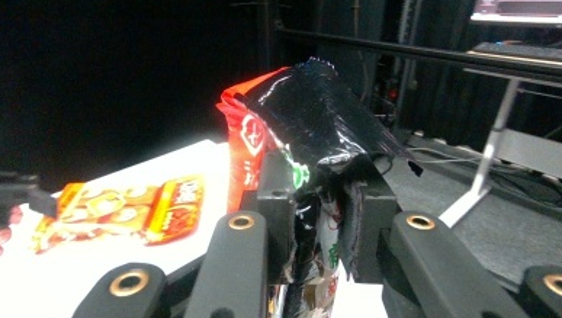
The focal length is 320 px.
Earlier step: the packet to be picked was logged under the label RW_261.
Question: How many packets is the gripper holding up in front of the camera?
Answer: One packet

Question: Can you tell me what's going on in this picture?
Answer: A dark gripper is holding a shiny black and red packet over a white table where an orange packet lies, with dark curtains and a metal-legged desk behind.

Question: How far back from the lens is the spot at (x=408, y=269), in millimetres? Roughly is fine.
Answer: 63

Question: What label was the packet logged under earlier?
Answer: The packet was logged under the label RW_261.

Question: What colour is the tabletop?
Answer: The tabletop is white.

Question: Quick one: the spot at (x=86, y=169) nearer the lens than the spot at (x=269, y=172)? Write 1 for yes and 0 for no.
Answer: 0

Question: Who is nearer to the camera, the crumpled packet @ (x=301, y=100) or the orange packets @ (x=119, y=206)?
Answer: crumpled packet

